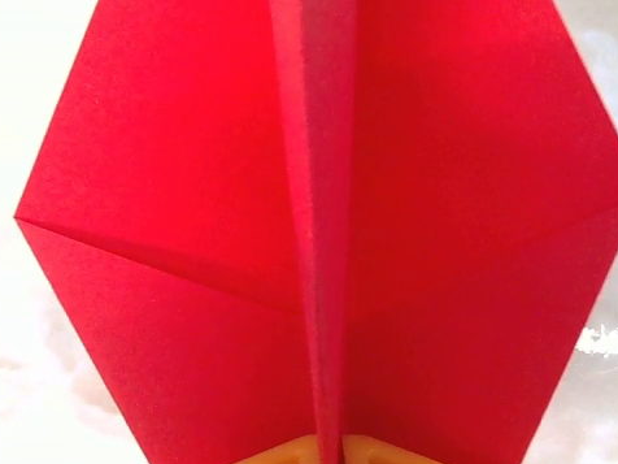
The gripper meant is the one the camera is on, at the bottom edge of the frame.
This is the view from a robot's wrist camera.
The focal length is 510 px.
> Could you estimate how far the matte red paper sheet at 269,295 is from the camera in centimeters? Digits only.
9.0
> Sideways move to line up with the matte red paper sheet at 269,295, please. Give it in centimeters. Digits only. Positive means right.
-1.2
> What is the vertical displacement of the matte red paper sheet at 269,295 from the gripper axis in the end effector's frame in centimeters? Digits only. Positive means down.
-2.8
